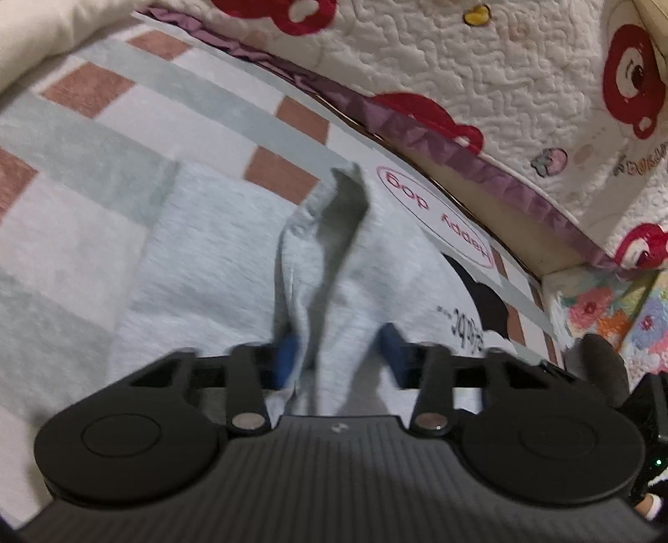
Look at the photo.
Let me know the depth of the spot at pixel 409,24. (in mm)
288

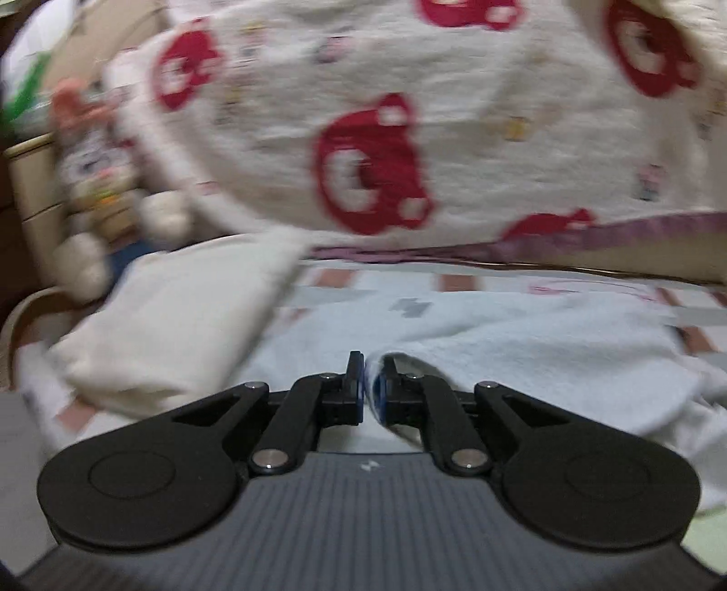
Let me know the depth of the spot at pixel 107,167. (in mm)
494

